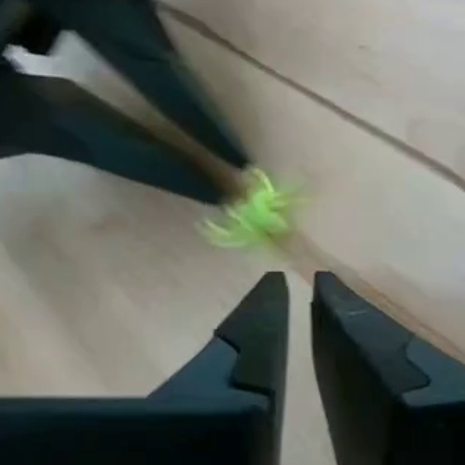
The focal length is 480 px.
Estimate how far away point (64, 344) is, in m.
0.174
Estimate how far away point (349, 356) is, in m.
0.076
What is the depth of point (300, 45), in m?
0.150
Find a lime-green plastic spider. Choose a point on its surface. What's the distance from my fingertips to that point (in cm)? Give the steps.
Where the fingertips would meet: at (309, 302), depth ≈ 10.9 cm
Lime-green plastic spider: at (256, 222), depth ≈ 14.4 cm
Forward = object depth - fingertip depth = 14.4 - 10.9 = 3.5 cm
Right of the fingertips ≈ -1.3 cm
Down from the fingertips ≈ -1.8 cm
Total distance = √(forward² + right² + down²) = √(3.5² + (-1.3)² + (-1.8)²) = 4.1 cm
